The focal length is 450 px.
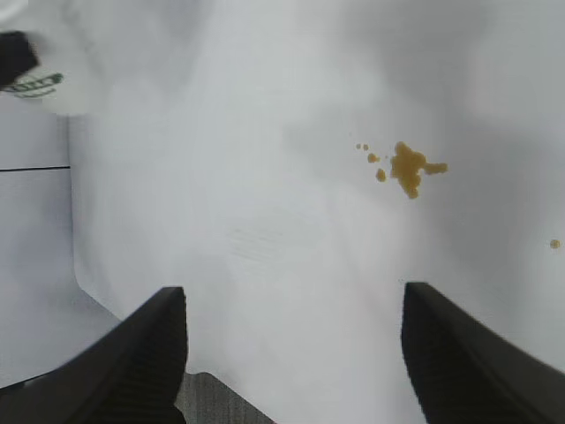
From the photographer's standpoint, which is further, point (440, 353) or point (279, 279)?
point (279, 279)

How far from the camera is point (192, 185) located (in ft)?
1.599

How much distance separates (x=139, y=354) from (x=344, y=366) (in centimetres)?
30.0

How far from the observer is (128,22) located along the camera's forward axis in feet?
1.830

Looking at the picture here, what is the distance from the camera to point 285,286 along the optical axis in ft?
1.313

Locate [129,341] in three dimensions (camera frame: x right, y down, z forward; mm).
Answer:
(-31, 27, 89)

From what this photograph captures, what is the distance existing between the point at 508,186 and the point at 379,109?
4.02 inches

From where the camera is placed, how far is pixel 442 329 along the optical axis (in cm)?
9.4

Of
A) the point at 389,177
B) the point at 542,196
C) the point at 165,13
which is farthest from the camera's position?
the point at 165,13

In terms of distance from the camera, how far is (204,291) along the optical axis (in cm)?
48.4

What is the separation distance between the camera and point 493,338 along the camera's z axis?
0.294 feet

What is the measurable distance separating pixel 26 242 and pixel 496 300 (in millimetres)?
734

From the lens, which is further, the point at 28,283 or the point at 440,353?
the point at 28,283

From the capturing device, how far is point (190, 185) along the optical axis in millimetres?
491

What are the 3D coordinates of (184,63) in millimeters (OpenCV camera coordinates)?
(-107, -148, 483)

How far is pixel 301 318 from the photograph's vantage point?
39.0 cm

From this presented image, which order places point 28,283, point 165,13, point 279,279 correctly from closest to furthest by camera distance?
1. point 279,279
2. point 165,13
3. point 28,283

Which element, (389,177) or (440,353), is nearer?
(440,353)

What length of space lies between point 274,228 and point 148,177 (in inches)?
8.69

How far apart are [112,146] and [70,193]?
0.223 m

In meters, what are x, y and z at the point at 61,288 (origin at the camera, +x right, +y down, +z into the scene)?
(-0.398, 0.153, 0.811)

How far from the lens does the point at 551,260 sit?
0.255 metres

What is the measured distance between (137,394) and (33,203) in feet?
2.521
